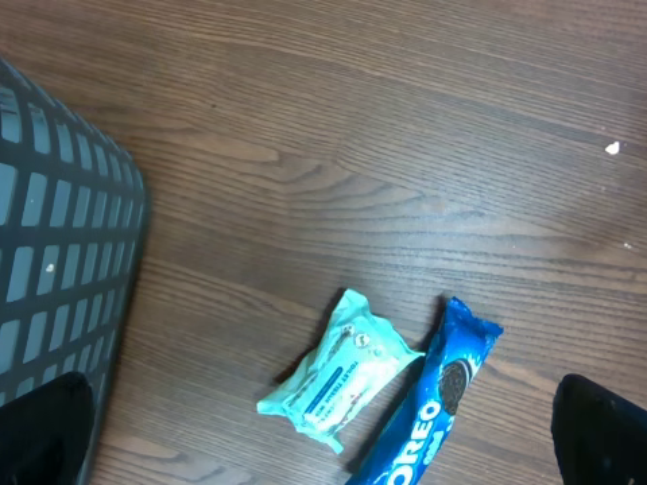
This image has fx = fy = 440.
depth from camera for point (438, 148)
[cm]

39 cm

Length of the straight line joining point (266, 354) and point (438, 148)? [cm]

24 cm

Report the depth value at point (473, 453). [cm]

39 cm

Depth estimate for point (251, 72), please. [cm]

39 cm

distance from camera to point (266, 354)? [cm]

39 cm

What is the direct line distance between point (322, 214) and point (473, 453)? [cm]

25 cm

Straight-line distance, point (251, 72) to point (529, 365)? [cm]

36 cm

